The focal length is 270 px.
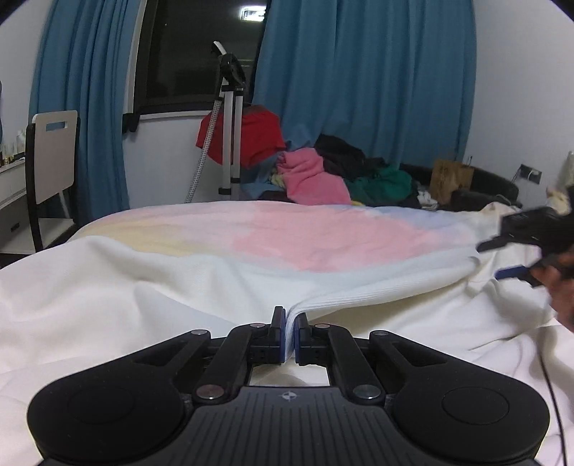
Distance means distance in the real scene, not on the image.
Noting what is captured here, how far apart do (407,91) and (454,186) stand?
727mm

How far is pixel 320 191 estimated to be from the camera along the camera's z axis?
1.305m

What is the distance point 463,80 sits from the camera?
4.942 feet

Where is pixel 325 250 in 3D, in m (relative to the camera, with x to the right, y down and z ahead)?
(0.059, 0.000, 0.463)

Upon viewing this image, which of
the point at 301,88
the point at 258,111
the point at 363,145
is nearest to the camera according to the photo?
the point at 258,111

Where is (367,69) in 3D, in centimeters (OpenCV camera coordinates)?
(50.4, -119.5, 143.9)

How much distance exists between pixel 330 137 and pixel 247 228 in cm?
134.7

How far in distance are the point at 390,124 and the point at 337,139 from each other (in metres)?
0.438

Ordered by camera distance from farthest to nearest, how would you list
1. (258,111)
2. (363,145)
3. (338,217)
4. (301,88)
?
(363,145), (301,88), (258,111), (338,217)

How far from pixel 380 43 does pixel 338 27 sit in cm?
31.8

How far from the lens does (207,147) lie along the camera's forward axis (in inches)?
42.93

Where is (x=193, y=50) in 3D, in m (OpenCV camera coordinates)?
(-0.644, -1.308, 1.309)

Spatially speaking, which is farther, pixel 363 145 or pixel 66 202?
pixel 363 145

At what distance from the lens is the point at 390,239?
1.686ft

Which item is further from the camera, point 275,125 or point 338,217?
point 275,125

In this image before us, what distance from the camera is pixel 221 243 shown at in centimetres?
42.1

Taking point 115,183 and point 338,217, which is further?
point 115,183

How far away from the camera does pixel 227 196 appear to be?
1.144 metres

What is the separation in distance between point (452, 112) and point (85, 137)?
2598 mm

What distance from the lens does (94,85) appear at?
1063 mm

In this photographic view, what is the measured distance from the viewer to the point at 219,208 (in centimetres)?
50.5

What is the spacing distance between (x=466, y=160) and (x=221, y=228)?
2.166 m

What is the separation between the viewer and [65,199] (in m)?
1.206
